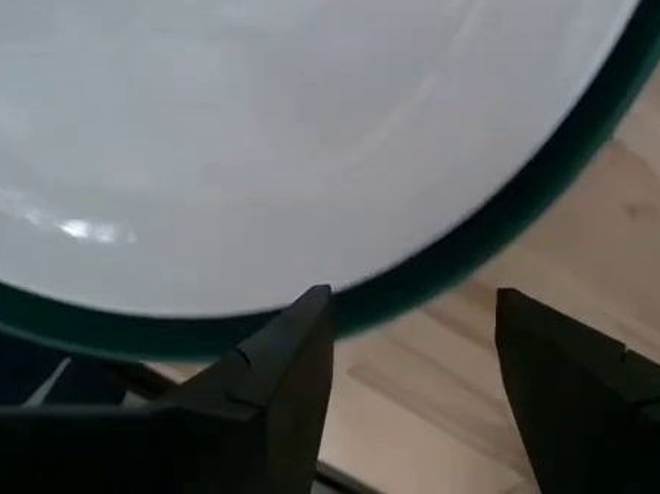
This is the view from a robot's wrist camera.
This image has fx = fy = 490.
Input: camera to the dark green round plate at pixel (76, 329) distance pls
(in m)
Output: It's about 0.178 meters away.
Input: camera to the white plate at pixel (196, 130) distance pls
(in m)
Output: It's about 0.158 meters away.
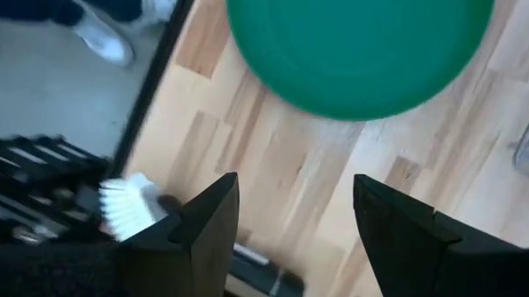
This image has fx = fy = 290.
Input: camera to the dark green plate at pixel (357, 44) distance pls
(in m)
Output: It's about 0.300 meters away.
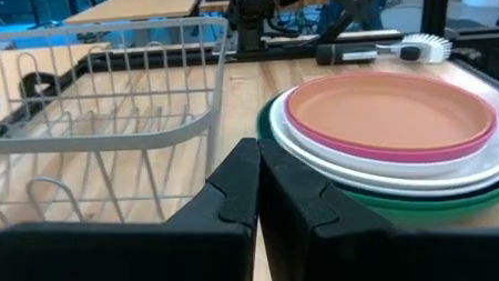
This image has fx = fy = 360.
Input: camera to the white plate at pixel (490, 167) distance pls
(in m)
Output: It's about 0.277 meters away.
